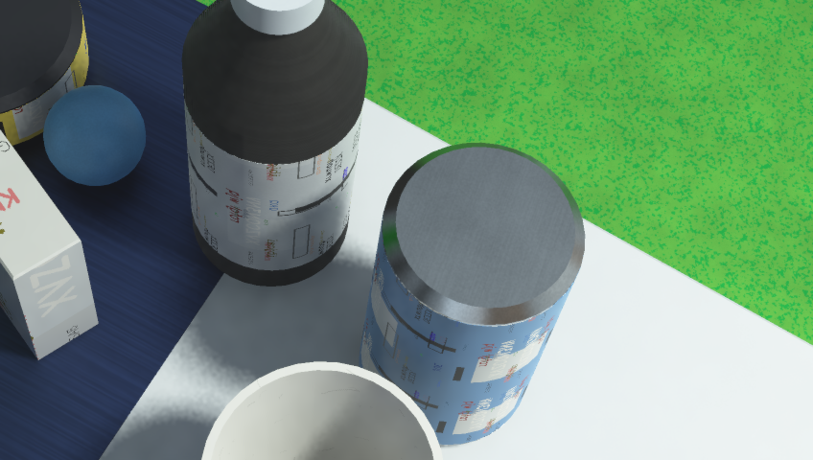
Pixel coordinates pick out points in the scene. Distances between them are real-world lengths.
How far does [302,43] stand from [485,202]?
3.06 inches

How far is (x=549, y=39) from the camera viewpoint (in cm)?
162.0

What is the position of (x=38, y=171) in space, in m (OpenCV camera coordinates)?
(-0.149, -0.024, 0.624)

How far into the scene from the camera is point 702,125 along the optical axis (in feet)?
5.215

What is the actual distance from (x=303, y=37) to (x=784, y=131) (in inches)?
46.55

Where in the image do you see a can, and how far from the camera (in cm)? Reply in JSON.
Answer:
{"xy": [470, 284], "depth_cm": 48.4}

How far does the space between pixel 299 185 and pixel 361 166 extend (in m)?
0.102

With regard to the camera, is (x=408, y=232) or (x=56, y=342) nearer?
(x=408, y=232)

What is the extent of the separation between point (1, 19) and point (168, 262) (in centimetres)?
11.7

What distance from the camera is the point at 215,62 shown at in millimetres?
503

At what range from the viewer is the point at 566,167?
155.1 centimetres

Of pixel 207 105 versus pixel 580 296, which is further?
pixel 580 296

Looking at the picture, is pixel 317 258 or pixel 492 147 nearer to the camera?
pixel 492 147

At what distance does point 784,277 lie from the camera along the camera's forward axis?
1517 millimetres

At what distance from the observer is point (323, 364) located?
51.2 centimetres

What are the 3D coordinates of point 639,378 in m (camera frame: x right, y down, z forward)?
(0.092, 0.058, 0.608)

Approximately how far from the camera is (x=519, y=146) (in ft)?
5.110

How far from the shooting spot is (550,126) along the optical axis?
5.155ft
